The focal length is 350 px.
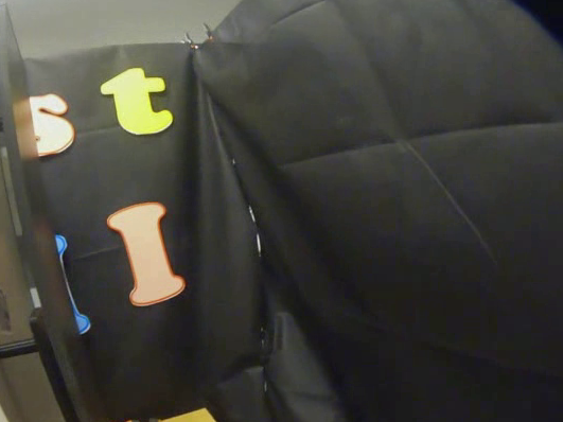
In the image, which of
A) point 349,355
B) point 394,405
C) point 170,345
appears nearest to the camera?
point 394,405

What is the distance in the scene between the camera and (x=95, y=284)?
76.9cm

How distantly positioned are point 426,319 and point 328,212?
0.307 metres

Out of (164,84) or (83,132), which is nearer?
(83,132)

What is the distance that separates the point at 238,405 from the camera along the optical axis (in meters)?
0.981

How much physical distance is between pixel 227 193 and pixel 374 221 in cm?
48.4

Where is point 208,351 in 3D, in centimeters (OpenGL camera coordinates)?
(-20.4, -48.4, -94.3)

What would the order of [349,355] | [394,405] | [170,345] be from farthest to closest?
[170,345], [349,355], [394,405]

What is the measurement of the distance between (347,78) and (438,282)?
413 millimetres

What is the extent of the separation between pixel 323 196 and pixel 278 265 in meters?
0.306

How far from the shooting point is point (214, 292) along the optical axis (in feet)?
3.132

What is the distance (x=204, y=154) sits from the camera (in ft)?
3.201

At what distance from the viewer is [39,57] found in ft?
2.485

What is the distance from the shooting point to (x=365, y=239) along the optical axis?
25.59 inches

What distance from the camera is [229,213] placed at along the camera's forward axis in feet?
3.179

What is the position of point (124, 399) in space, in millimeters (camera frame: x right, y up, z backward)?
(-422, -622, -771)

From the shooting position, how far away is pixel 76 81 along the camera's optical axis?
0.810m

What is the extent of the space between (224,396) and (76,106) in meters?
1.122

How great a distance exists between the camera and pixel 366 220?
2.091ft

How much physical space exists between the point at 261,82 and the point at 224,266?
0.579 meters

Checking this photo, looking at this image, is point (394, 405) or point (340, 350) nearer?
point (394, 405)

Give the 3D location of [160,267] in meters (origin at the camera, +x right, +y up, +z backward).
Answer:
(-0.328, -0.174, -0.876)

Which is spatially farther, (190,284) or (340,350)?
(190,284)
